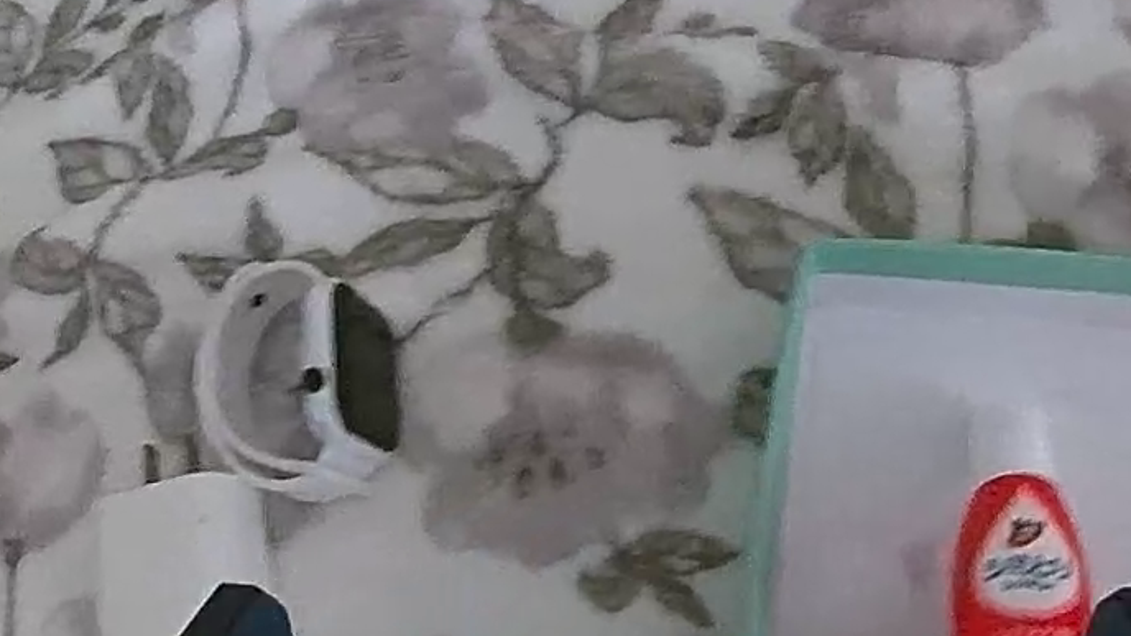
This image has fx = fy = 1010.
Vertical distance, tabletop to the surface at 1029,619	4 cm
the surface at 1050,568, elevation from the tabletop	4 cm
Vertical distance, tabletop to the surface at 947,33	0 cm
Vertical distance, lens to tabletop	23 cm
